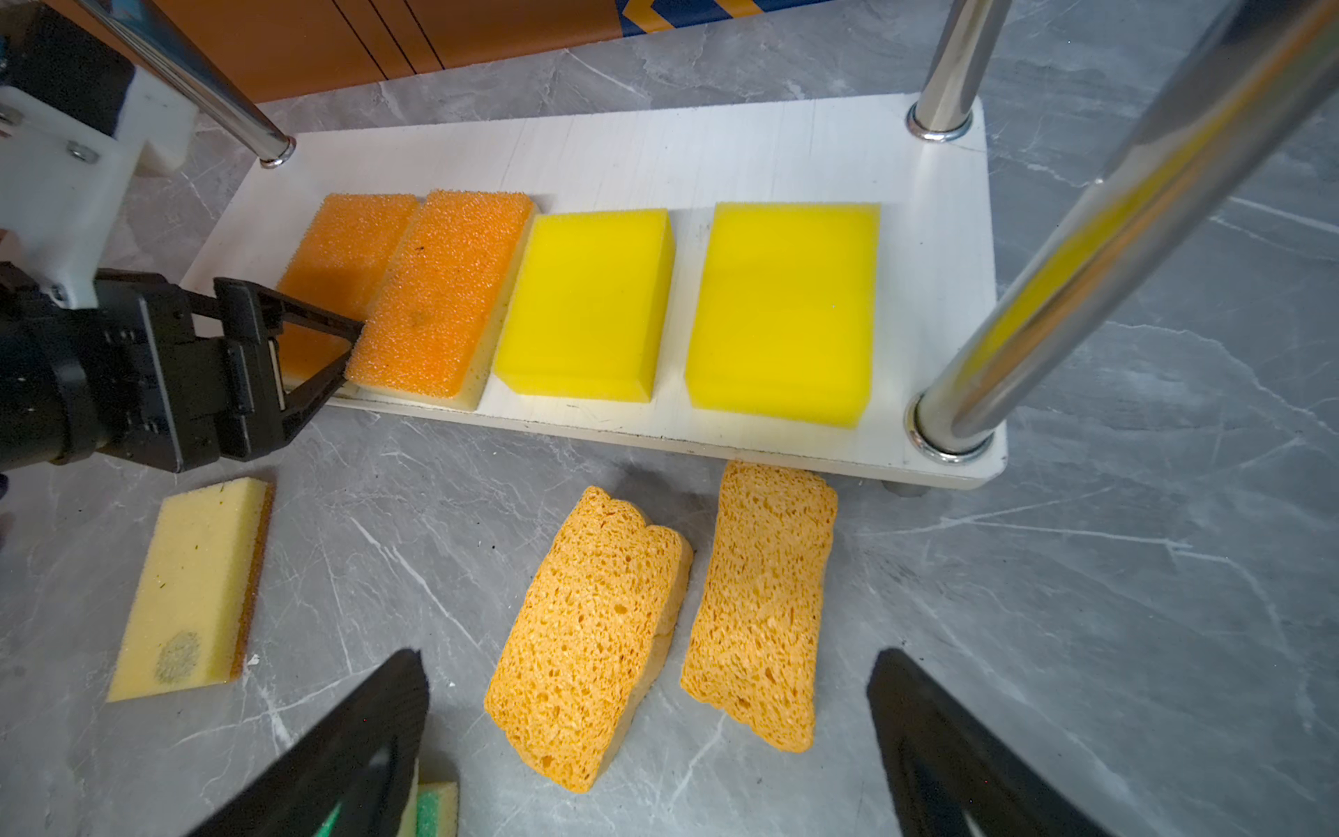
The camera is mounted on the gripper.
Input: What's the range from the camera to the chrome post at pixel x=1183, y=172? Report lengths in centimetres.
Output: 7 centimetres.
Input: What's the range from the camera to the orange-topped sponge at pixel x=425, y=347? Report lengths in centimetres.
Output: 23 centimetres.
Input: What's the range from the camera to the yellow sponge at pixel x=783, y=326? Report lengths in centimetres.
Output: 19 centimetres.
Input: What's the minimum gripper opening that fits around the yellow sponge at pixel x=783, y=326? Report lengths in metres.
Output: 0.07 metres.
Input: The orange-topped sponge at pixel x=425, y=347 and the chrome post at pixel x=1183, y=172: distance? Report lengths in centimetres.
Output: 25 centimetres.
